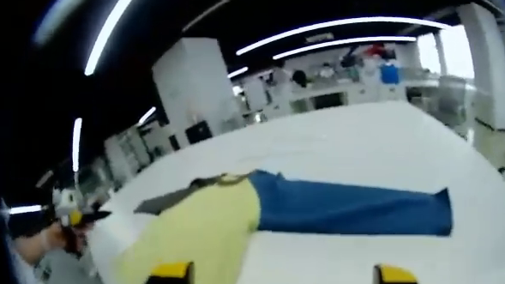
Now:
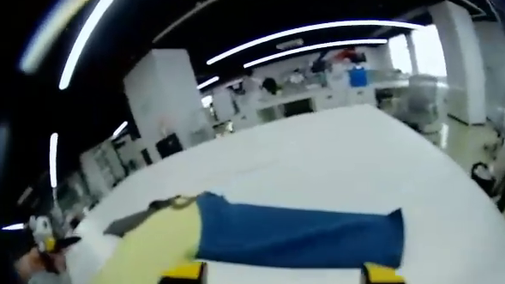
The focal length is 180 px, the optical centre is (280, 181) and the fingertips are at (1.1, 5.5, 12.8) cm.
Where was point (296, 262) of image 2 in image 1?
[353, 231]
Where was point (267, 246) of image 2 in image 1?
[324, 218]
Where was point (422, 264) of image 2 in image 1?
[465, 242]
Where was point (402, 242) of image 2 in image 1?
[450, 217]
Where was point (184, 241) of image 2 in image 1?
[241, 214]
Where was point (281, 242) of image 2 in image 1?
[336, 214]
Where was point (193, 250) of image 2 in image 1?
[255, 222]
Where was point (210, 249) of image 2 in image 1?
[271, 221]
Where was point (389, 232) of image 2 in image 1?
[437, 209]
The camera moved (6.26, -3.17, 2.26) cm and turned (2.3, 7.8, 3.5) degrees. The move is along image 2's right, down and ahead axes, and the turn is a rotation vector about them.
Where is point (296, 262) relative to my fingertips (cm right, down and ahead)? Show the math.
In image 1: (353, 231)
Lens distortion: too large to triangulate
Estimated depth ≈ 21.0 cm
Right of the camera ≈ 2.0 cm
Down from the camera ≈ 10.2 cm
Offset = (right, down, depth) − fingertips = (2.0, 10.2, 21.0) − (1.1, 5.5, 12.8) = (0.9, 4.7, 8.2) cm
Between the fingers? no
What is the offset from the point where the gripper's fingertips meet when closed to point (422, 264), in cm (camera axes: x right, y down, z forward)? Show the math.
In image 1: (465, 242)
Lens distortion: too large to triangulate
Estimated depth ≈ 14.1 cm
Right of the camera ≈ 16.2 cm
Down from the camera ≈ 9.5 cm
Offset = (right, down, depth) − fingertips = (16.2, 9.5, 14.1) − (1.1, 5.5, 12.8) = (15.1, 4.0, 1.3) cm
Between the fingers? no
